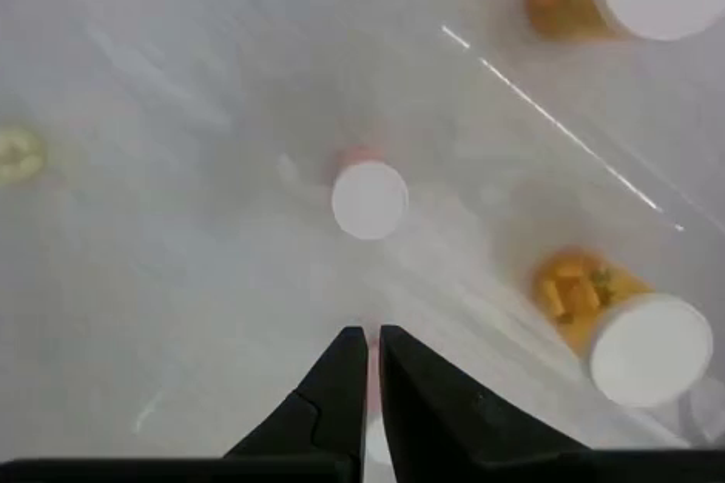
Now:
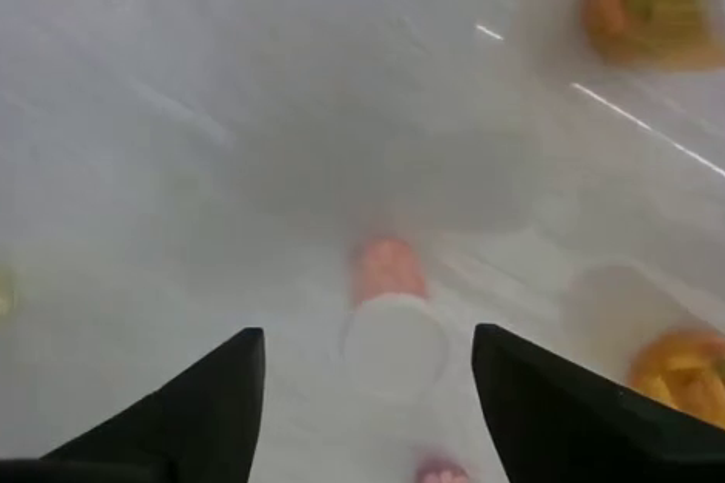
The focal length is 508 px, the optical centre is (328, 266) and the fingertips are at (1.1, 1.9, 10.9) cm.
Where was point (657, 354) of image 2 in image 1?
[552, 265]
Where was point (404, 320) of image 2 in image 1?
[378, 176]
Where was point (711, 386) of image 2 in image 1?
[587, 290]
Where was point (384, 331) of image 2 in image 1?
[363, 183]
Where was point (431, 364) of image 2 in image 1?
[392, 216]
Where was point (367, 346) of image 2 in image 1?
[351, 192]
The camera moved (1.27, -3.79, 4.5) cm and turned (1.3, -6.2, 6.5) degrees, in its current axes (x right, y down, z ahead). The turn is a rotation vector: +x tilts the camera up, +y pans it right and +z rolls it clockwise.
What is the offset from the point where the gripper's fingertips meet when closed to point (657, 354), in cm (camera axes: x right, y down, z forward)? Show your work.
Match in image 1: (552, 265)
Lens distortion: small
Corrected for the turn = (552, 265) rotated by (-1.3, 6.2, -6.5) degrees = (620, 247)
Shift in y = 247 − 354 = -107 px
Pixels from centre = 247 − 266 = -19 px
Depth = (focal length × move down − pixels from centre × move ahead) / shift = (508 × (-3.79) − (-19) × 4.5) / (-107) = (-1925.32 − (-85.5)) / (-107) = -1839.82 / (-107) = 17.2 cm
Right of the camera ≈ 11.3 cm
Down from the camera ≈ 3.0 cm
Offset = (right, down, depth) − fingertips = (11.3, 3.0, 17.2) − (1.1, 1.9, 10.9) = (10.2, 1.1, 6.3) cm
Between the fingers? no
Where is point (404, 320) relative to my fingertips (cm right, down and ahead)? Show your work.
Match in image 1: (378, 176)
Lens distortion: small
Corrected for the turn = (378, 176) rotated by (-1.3, 6.2, -6.5) degrees = (424, 178)
Shift in y = 178 − 320 = -142 px
Pixels from centre = 178 − 266 = -88 px
Depth = (focal length × move down − pixels from centre × move ahead) / shift = (508 × (-3.79) − (-88) × 4.5) / (-142) = (-1925.32 − (-396)) / (-142) = -1529.32 / (-142) = 10.8 cm
Right of the camera = (x − centre x) × depth / focal length = (404 − 328) × 10.8 / 508 = 1.6 cm
Down from the camera = (y − centre y) × depth / focal length = (320 − 266) × 10.8 / 508 = 1.1 cm
Offset = (right, down, depth) − fingertips = (1.6, 1.1, 10.8) − (1.1, 1.9, 10.9) = (0.5, -0.8, -0.1) cm
Between the fingers? yes
